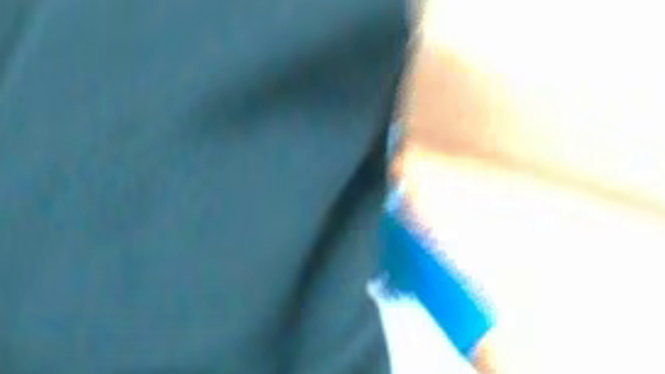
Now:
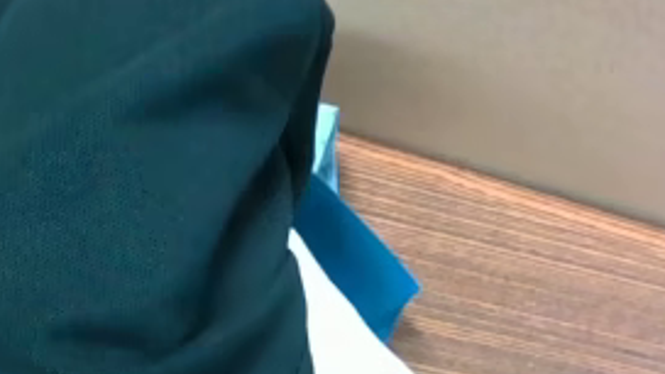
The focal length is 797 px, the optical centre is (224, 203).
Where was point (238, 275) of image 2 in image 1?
[318, 320]
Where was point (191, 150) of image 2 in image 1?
[263, 167]
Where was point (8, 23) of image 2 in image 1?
[43, 21]
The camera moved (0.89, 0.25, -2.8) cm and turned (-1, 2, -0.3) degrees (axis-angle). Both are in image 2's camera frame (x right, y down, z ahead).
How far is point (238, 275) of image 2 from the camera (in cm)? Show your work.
Match in image 1: (318, 320)
Lens distortion: small
Corrected for the turn = (318, 320) rotated by (1, -2, 0.3) degrees = (289, 306)
Parallax in x = 289 − 238 = 51 px
Pixels from centre = 289 − 224 = 65 px
Depth = (focal length × move right − pixels from centre × move ahead) / parallax = (797 × 0.89 − 65 × (-2.8)) / 51 = (709.33 − (-182)) / 51 = 891.33 / 51 = 17.5 cm
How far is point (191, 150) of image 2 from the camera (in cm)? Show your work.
Match in image 1: (263, 167)
Lens distortion: small
Corrected for the turn = (263, 167) rotated by (1, -2, 0.3) degrees = (235, 153)
Parallax in x = 235 − 191 = 44 px
Pixels from centre = 235 − 224 = 11 px
Depth = (focal length × move right − pixels from centre × move ahead) / parallax = (797 × 0.89 − 11 × (-2.8)) / 44 = (709.33 − (-30.8)) / 44 = 740.13 / 44 = 16.8 cm
